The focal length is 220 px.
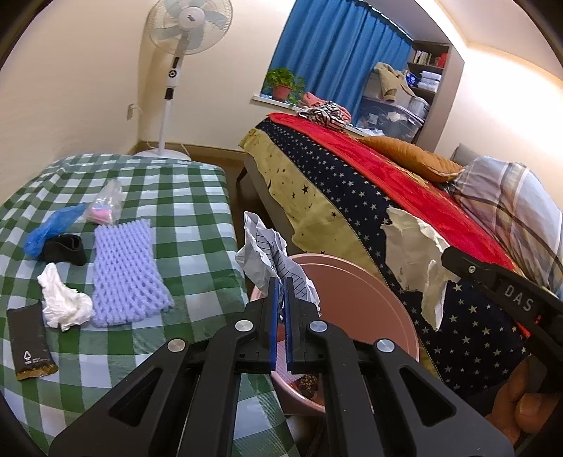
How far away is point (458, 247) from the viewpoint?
0.239m

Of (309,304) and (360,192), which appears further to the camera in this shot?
(360,192)

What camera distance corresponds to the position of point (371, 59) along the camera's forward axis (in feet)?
5.758

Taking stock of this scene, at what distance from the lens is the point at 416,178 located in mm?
623

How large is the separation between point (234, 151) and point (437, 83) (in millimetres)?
2406

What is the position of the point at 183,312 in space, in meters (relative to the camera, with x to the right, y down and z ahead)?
(-0.093, 0.079, 0.181)

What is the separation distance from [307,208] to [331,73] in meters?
2.089

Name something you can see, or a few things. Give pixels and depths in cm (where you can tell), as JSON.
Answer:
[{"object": "purple foam net", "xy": [123, 271]}, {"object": "bed", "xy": [352, 183], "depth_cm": 41.5}, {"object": "pink bin", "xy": [369, 278], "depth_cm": 33.6}, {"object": "crumpled lined paper", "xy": [271, 257], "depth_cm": 13.9}]

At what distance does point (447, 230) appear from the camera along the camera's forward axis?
0.271m

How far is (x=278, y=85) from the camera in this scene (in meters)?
1.462

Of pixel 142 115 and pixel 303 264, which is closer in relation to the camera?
pixel 303 264

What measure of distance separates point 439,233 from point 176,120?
1480 millimetres

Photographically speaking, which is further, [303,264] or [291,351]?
[303,264]

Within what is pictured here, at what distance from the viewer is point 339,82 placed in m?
1.902

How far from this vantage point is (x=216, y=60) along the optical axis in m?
1.010

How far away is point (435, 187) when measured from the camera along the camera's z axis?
0.718m

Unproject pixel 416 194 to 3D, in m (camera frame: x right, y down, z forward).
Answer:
(0.260, -0.068, 0.357)

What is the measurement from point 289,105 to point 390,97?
118.3 cm
